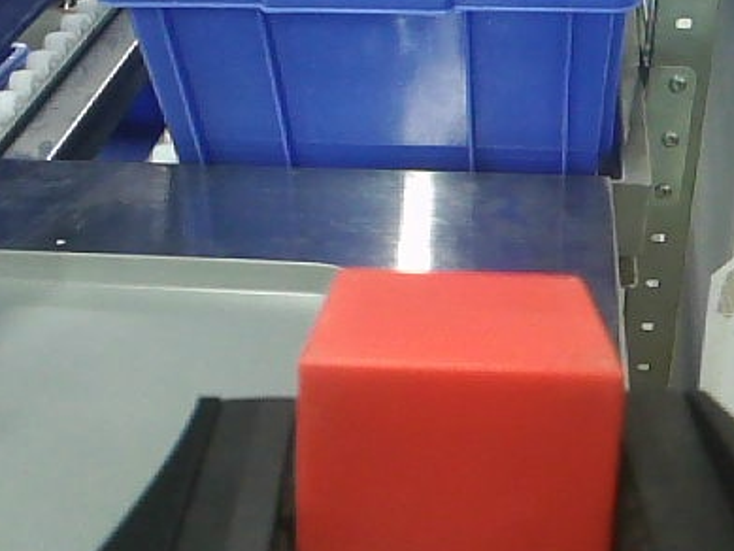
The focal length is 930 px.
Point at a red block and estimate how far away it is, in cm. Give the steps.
Position in the image: (461, 410)
Edges: (296, 454), (616, 467)
Span in the image = sqrt((616 - 296)^2 + (467 - 454)^2) = 320 px
True span: about 3.3 cm
Depth = focal length * true span / span in the image = 930 * 3.3 / 320 = 9.6 cm
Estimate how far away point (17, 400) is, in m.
0.463
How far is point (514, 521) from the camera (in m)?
0.097
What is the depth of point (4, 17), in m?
0.867
